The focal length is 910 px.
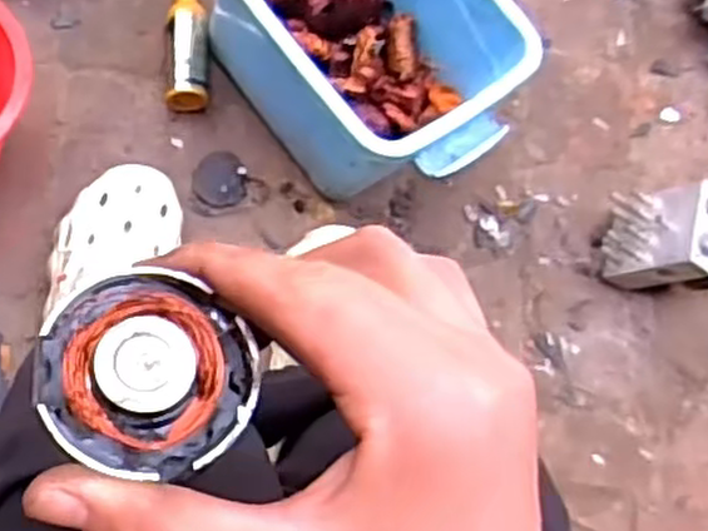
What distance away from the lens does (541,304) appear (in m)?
0.929

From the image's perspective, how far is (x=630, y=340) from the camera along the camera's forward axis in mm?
937

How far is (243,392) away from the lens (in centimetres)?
21.3

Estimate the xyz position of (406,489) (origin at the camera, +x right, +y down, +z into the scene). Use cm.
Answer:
(0.9, 4.7, 19.8)

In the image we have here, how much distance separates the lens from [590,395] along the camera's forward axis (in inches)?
36.24

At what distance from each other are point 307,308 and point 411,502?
0.155 ft

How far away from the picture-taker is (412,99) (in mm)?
877

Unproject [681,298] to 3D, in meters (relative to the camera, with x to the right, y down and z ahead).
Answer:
(0.288, 0.035, 0.949)

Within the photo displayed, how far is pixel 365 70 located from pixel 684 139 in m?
0.347

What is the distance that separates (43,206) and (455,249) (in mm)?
393

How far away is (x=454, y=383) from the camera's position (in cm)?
20.2

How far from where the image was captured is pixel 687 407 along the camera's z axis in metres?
0.942

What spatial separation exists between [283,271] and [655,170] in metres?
0.839

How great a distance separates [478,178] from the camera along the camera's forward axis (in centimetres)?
94.7

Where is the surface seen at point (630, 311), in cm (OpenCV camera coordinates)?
(24.4, 4.6, 94.1)

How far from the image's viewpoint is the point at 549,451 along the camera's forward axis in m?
0.904
